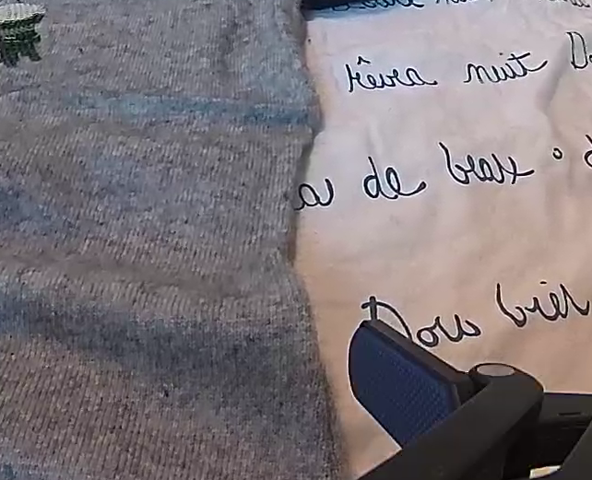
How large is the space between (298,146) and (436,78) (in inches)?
3.47

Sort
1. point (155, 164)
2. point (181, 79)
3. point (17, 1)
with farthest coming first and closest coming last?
point (17, 1), point (181, 79), point (155, 164)

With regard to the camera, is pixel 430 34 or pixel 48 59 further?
pixel 430 34

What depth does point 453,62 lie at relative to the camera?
1.034 feet

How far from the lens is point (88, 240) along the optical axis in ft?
0.703

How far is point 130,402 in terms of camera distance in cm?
17.7

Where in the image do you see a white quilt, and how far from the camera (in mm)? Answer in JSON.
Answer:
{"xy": [552, 66], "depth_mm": 316}

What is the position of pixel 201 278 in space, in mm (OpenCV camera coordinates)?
(-28, 12, 207)

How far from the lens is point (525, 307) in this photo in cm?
21.6

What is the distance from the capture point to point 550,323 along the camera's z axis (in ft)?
0.695

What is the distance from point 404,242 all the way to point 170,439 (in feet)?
0.342

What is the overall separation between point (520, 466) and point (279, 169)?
0.551ft

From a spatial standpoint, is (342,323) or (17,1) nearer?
(342,323)

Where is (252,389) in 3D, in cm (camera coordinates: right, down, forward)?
(-1.0, 3.9, 17.7)

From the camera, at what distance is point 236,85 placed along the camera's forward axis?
0.282 metres

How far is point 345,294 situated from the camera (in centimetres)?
21.6

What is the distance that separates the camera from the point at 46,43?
11.53 inches

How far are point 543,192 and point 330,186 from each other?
0.276 feet
